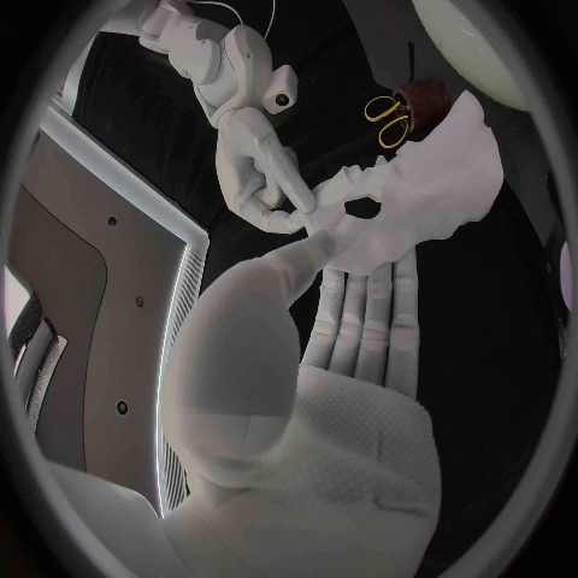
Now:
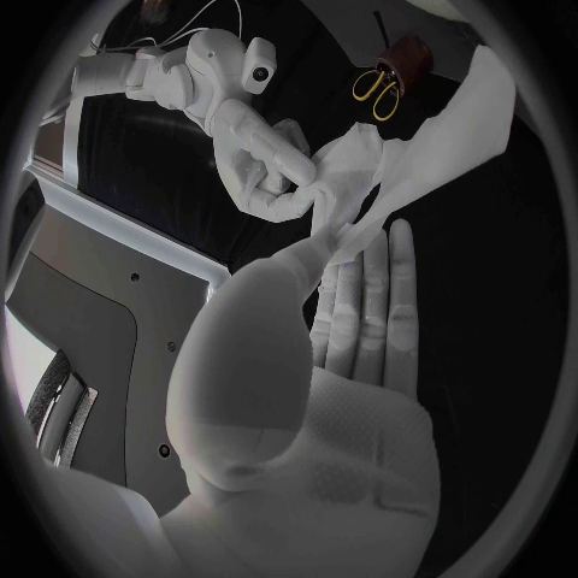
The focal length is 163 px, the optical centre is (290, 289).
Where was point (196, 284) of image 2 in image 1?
[173, 243]
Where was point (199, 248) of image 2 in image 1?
[181, 205]
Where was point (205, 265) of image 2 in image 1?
[185, 225]
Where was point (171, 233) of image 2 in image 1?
[156, 183]
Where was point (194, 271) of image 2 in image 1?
[173, 228]
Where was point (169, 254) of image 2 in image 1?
[150, 205]
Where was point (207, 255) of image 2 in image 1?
[189, 215]
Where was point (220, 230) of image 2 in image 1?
[207, 193]
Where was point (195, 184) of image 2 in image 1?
[190, 140]
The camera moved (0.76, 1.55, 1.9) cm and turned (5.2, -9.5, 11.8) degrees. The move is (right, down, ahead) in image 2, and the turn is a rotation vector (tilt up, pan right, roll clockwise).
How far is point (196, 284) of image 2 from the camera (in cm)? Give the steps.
Same point in image 1: (173, 243)
Lens distortion: too large to triangulate
Estimated depth ≈ 129.1 cm
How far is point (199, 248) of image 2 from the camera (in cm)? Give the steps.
Same point in image 1: (181, 205)
Lens distortion: too large to triangulate
Estimated depth ≈ 145.8 cm
